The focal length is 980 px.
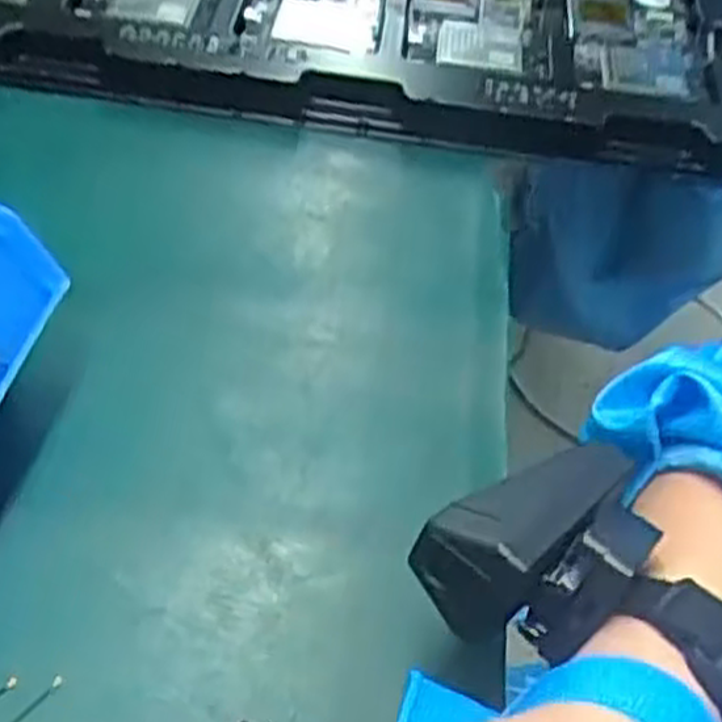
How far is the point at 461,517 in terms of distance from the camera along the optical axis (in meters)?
0.26

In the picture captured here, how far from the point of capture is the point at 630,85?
1.637 feet

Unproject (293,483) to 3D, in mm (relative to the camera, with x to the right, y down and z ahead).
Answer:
(-23, 42, 337)

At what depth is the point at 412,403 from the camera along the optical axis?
36.5cm

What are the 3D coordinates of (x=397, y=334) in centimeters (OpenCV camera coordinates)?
(1.4, -1.1, 39.5)

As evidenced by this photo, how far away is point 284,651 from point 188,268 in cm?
17.5

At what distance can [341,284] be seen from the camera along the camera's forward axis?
0.40 meters

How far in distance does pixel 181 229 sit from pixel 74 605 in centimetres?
17.8

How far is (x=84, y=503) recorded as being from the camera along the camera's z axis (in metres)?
0.32

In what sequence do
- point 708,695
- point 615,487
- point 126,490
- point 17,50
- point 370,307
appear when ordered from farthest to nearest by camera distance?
point 17,50 > point 370,307 > point 126,490 > point 615,487 > point 708,695

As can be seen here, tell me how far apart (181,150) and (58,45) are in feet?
0.28

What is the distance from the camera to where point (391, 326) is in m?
0.40

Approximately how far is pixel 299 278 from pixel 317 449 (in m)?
0.09

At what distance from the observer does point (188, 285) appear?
15.51 inches

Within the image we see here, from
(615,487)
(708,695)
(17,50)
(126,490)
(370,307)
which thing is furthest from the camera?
(17,50)

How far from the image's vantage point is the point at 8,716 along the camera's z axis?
10.44 inches

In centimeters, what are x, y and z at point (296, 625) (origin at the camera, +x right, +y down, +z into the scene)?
(-2.0, 8.0, 29.5)

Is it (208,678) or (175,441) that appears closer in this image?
(208,678)

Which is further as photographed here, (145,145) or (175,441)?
(145,145)

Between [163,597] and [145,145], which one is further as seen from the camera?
[145,145]

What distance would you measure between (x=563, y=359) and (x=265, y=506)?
0.96 meters

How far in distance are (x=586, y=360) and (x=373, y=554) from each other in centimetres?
97.2

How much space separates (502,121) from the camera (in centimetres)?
46.9
